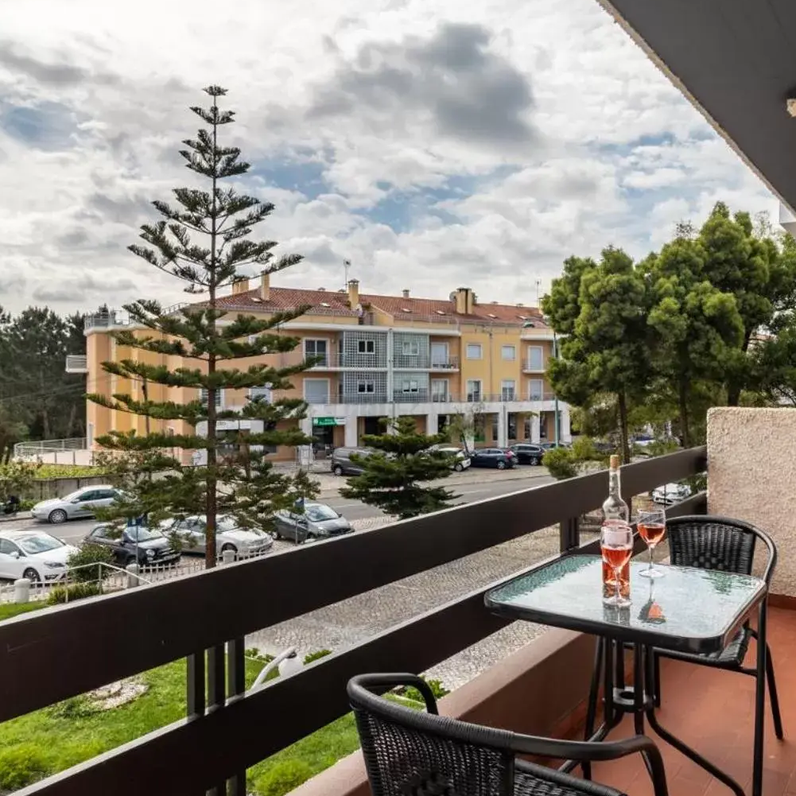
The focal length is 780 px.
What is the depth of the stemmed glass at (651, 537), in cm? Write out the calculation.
Edge pixels: (652, 499), (647, 577)
True size ≈ 18.4 cm
Size in pixels = √((652 − 647)² + (577 − 499)²) = 78 px
Distance = focal length × true size ÷ size in pixels = 780 × 18.4 ÷ 78 = 184.0 cm
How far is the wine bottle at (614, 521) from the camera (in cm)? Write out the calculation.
Edge pixels: (617, 454), (616, 605)
True size ≈ 32.5 cm
Size in pixels = √((617 − 616)² + (605 − 454)²) = 151 px
Distance = focal length × true size ÷ size in pixels = 780 × 32.5 ÷ 151 = 167.9 cm
